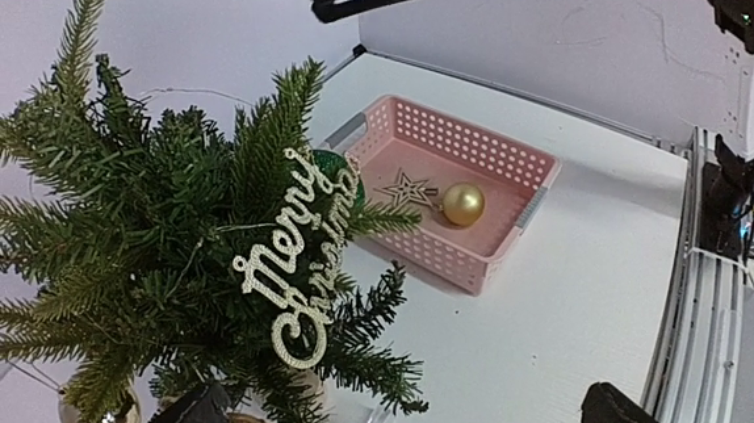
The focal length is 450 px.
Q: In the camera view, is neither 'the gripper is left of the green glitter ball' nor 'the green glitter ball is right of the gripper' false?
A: no
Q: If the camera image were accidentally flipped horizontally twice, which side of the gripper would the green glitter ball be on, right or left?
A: left
